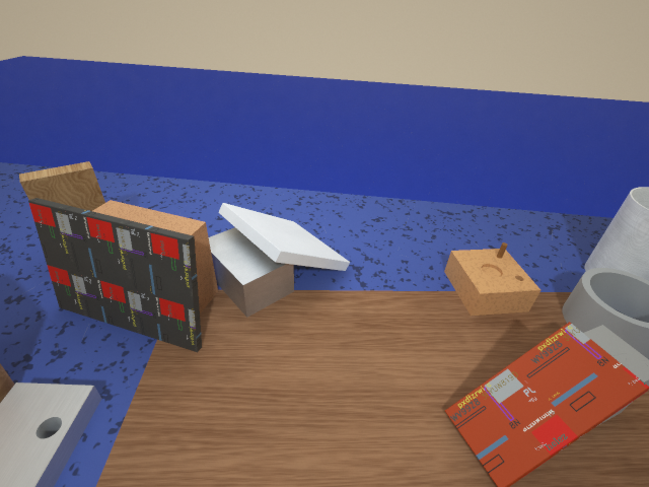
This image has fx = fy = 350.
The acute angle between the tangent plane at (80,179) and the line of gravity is 0 deg.
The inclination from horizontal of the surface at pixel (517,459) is 33 deg.
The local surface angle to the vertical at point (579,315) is 0 deg.
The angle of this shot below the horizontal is 37 deg.
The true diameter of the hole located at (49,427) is 1.6 cm.
